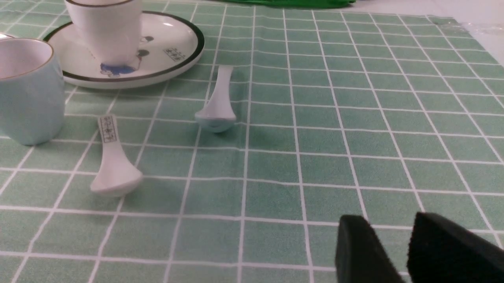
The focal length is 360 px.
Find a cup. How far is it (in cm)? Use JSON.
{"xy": [28, 90], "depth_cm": 28.4}
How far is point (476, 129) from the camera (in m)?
0.379
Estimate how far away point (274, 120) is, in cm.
37.5
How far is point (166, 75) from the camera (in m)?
0.390
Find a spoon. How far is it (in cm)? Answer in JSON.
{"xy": [217, 102], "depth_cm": 37.2}
